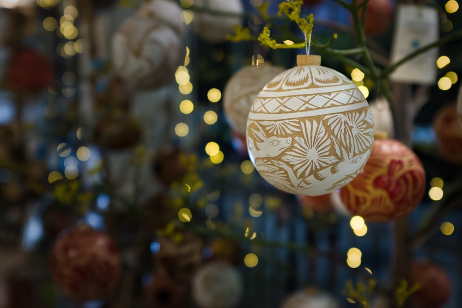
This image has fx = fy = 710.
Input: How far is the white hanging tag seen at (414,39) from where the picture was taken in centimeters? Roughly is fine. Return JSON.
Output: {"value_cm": 74}
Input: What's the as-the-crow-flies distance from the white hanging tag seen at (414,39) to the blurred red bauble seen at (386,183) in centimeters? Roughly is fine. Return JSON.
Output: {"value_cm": 20}
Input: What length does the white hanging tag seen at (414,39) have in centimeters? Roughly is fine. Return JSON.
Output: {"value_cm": 8}
